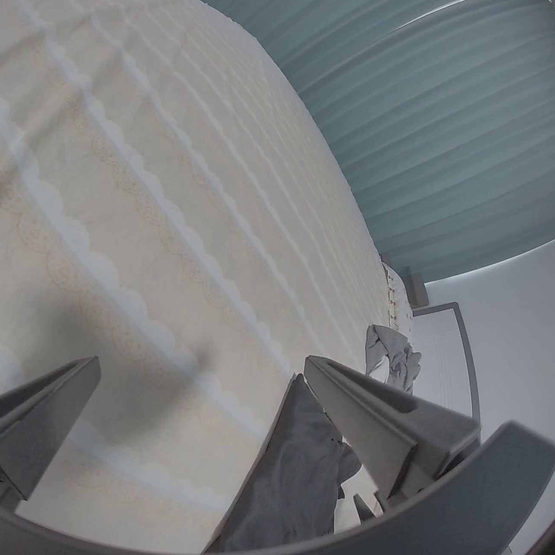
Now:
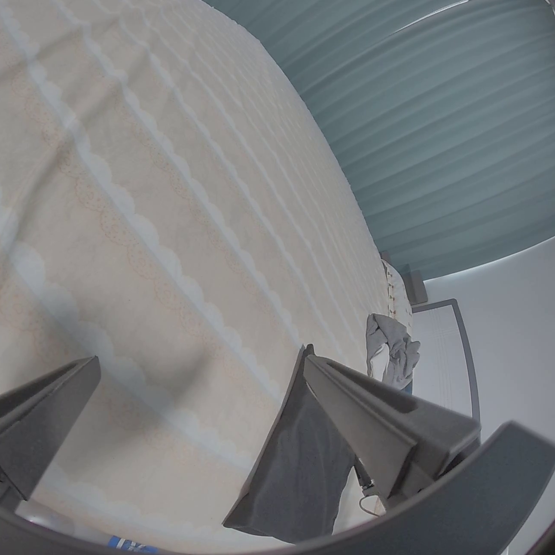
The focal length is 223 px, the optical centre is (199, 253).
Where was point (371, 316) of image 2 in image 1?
[371, 327]
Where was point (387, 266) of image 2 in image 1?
[387, 269]
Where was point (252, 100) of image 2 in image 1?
[245, 101]
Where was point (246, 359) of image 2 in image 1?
[226, 403]
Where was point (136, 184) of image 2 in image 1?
[92, 213]
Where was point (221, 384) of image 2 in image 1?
[195, 434]
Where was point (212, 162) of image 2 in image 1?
[191, 176]
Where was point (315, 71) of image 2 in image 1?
[314, 69]
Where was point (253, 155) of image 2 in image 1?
[242, 164]
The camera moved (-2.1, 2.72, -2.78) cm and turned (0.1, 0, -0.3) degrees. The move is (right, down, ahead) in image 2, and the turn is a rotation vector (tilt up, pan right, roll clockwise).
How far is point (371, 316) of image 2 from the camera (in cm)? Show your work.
Same point in image 1: (371, 327)
Lens distortion: too large to triangulate
Estimated depth: about 53.5 cm
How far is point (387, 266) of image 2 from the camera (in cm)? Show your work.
Same point in image 1: (387, 269)
Lens distortion: too large to triangulate
Estimated depth: about 114.6 cm
